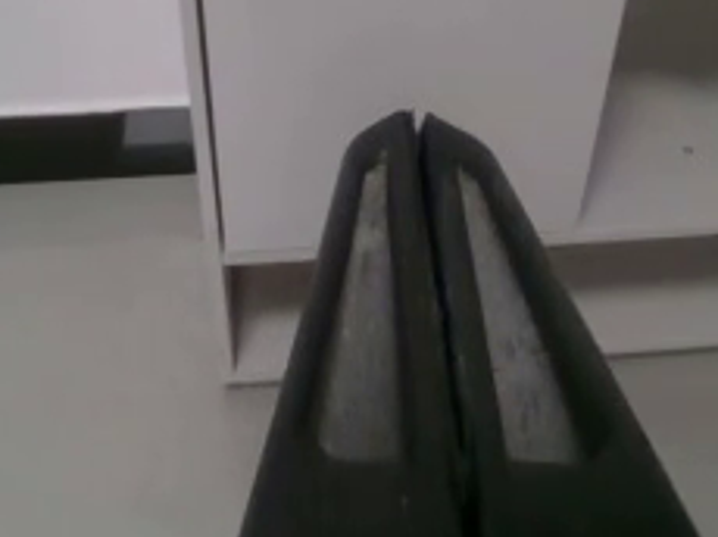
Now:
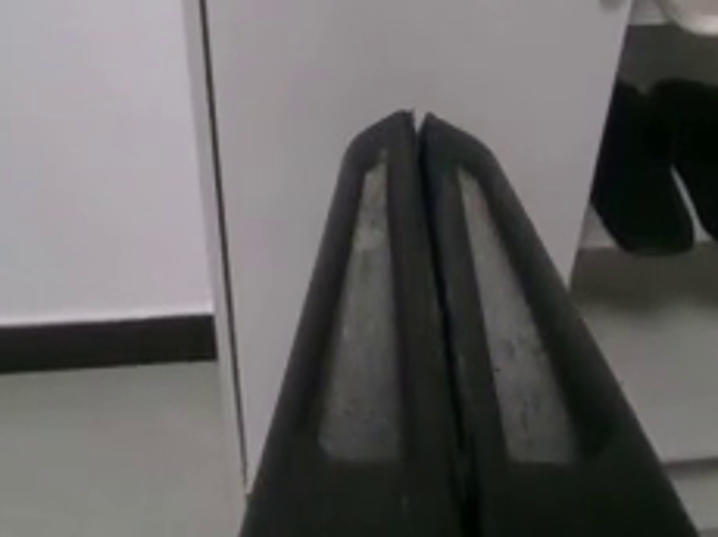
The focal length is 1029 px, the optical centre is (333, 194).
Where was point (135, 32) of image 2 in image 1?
out of view
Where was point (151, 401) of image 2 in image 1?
[114, 213]
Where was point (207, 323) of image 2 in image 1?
[181, 120]
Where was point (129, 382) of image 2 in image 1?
[89, 196]
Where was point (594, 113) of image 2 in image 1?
out of view
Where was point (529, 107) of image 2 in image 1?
out of view
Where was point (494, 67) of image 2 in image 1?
out of view
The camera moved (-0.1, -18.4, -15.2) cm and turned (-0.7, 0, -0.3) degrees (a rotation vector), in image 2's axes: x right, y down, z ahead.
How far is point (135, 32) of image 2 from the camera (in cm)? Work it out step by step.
Match in image 1: out of view, so can't triangulate
Estimated depth ≈ 74.0 cm
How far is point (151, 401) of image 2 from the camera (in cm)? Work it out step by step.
Match in image 1: (114, 213)
Lens distortion: small
Corrected for the turn = (114, 213) rotated by (0.7, 0, 0.3) degrees = (114, 199)
Parallax in y = 199 - 401 = -202 px
Pixels from centre = 199 - 194 = 5 px
Depth = (focal length × move down - pixels from centre × move ahead) / parallax = (1029 × (-18.4) - 5 × (-15.2)) / (-202) = (-18933.6 - (-76)) / (-202) = -18857.6 / (-202) = 93.4 cm
